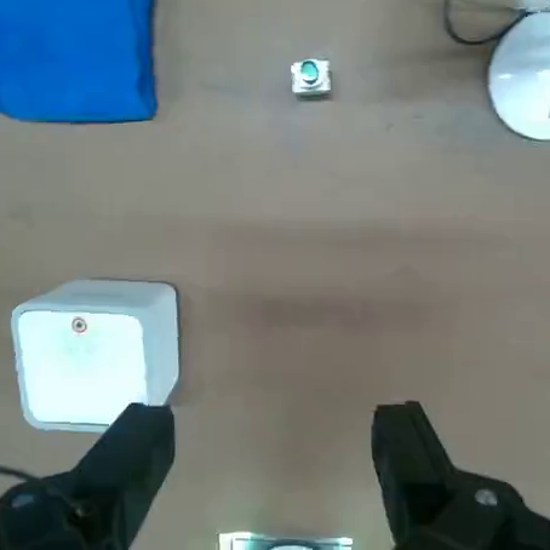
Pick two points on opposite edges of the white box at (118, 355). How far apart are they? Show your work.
True size ~ 17.8 cm
Opposite edges: (16, 355), (178, 355)
Size in pixels = 178 - 16 = 162 px
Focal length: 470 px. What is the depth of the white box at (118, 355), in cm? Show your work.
Distance from the camera = focal length * true size / size in pixels = 470 * 17.8 / 162 = 51.6 cm
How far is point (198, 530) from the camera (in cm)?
69.6
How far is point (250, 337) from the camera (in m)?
0.615
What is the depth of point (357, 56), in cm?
52.8
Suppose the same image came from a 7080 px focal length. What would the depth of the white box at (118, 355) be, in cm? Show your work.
Distance from the camera = focal length * true size / size in pixels = 7080 * 17.8 / 162 = 777.9 cm
